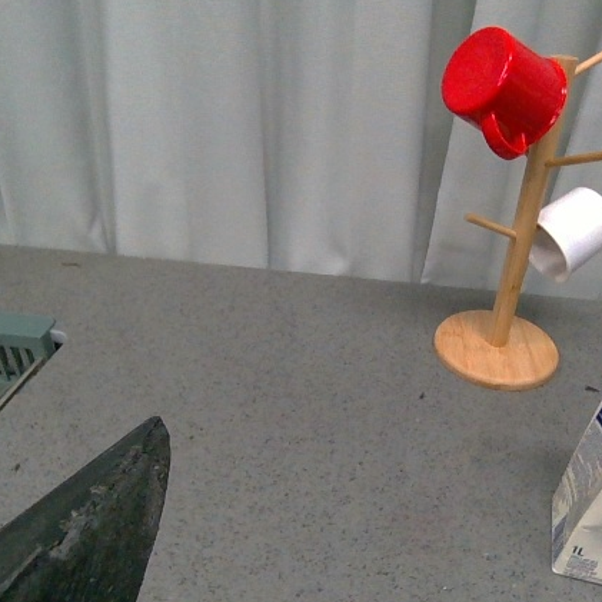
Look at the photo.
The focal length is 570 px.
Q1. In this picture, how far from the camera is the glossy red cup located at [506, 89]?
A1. I'd say 39.8 centimeters.

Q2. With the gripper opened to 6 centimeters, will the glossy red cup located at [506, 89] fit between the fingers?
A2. No

